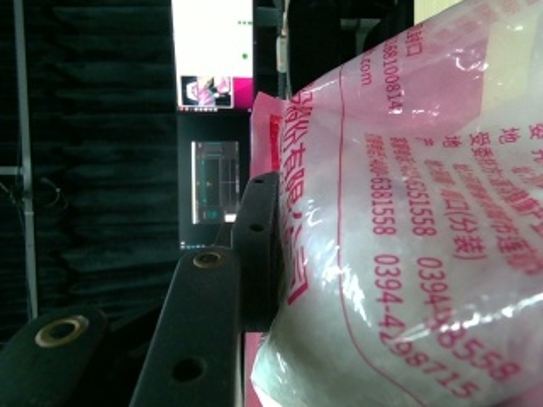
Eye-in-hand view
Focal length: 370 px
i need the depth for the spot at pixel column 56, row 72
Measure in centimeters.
I'd estimate 245.1 cm.
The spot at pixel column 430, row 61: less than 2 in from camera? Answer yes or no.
no
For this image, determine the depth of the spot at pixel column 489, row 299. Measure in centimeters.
Approximately 6.3 cm.
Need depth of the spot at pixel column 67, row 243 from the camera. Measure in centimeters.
About 248.7 cm.
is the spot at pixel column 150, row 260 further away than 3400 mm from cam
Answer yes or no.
no
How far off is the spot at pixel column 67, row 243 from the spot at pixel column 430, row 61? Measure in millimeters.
Around 2735 mm, point to point.
